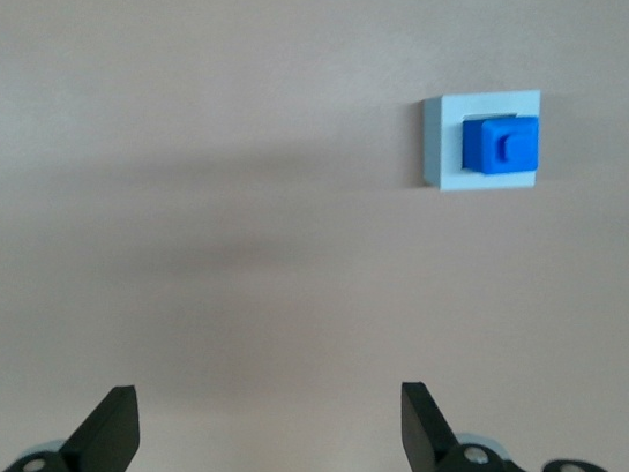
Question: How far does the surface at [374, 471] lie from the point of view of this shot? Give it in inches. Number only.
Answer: 24.0

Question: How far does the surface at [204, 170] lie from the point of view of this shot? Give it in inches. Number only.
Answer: 20.4

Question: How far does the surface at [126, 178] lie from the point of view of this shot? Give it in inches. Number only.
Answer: 20.6

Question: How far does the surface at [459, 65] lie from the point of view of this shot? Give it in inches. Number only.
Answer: 19.0

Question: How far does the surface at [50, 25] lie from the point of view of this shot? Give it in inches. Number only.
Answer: 19.0

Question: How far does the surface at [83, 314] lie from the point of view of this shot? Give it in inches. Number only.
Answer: 22.3

